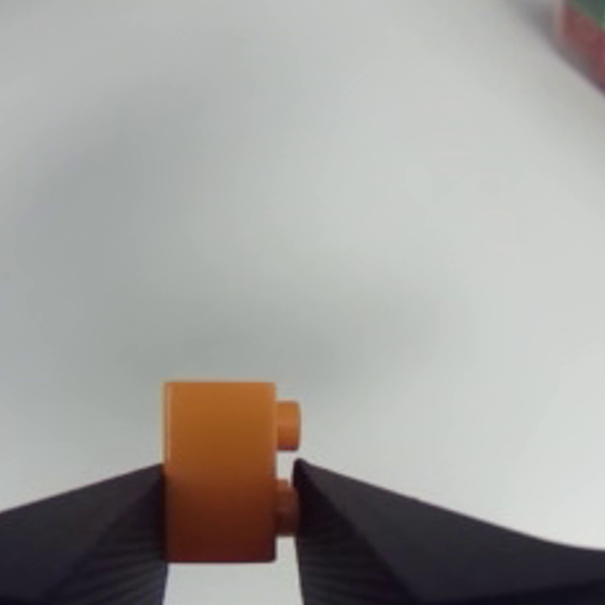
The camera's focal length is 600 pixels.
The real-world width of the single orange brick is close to 19 mm.
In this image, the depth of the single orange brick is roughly 98 mm.
